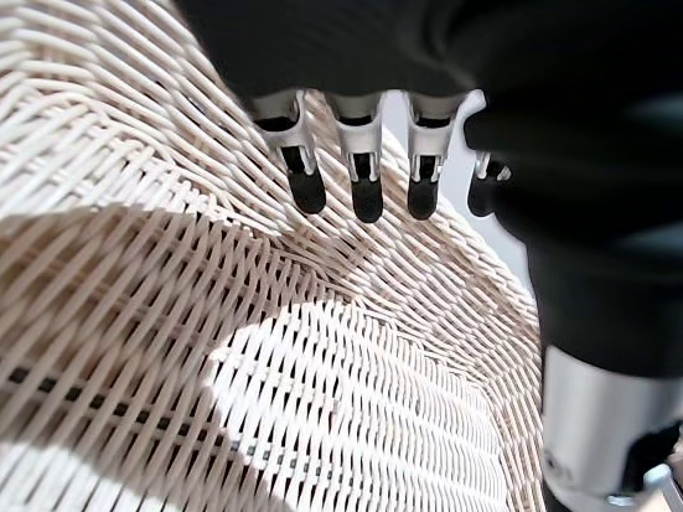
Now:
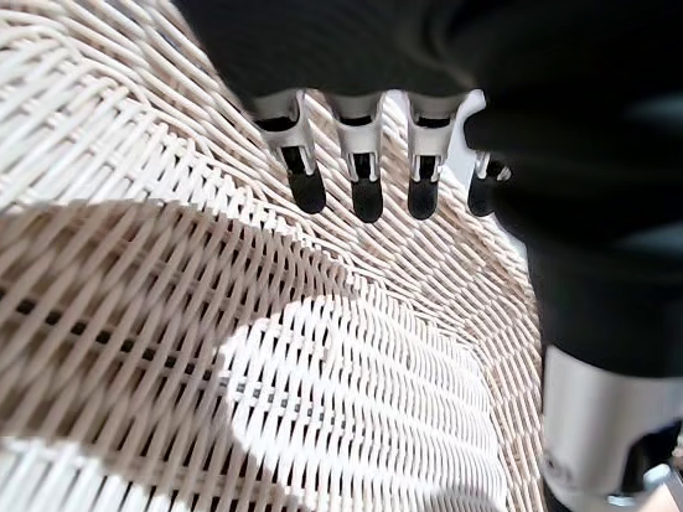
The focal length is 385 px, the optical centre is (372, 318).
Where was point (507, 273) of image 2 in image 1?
[519, 315]
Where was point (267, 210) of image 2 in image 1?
[283, 258]
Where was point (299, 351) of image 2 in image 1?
[309, 405]
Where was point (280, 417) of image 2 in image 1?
[289, 479]
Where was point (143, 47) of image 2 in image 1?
[170, 111]
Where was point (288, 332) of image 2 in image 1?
[299, 386]
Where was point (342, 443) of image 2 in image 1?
[350, 501]
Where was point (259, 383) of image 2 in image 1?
[269, 444]
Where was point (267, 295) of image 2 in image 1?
[280, 349]
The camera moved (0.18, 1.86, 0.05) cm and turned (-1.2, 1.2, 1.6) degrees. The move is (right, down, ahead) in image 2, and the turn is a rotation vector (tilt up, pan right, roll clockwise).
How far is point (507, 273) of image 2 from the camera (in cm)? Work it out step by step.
Same point in image 1: (519, 315)
Lens distortion: small
Without the rotation = (519, 315) rotated by (1.2, -1.2, -1.6) degrees = (510, 303)
Shift in y = 303 − 273 = 30 px
Pixels from centre = 303 − 318 = -15 px
Depth = (focal length × move down − pixels from centre × move ahead) / shift = (385 × 1.86 − (-15) × 0.05) / 30 = (716.1 − (-0.75)) / 30 = 716.85 / 30 = 23.9 cm
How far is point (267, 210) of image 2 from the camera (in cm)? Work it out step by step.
Same point in image 1: (283, 258)
Lens distortion: small
Without the rotation = (283, 258) rotated by (1.2, -1.2, -1.6) degrees = (272, 252)
Shift in y = 252 − 210 = 42 px
Pixels from centre = 252 − 318 = -66 px
Depth = (focal length × move down − pixels from centre × move ahead) / shift = (385 × 1.86 − (-66) × 0.05) / 42 = (716.1 − (-3.3)) / 42 = 719.4 / 42 = 17.1 cm
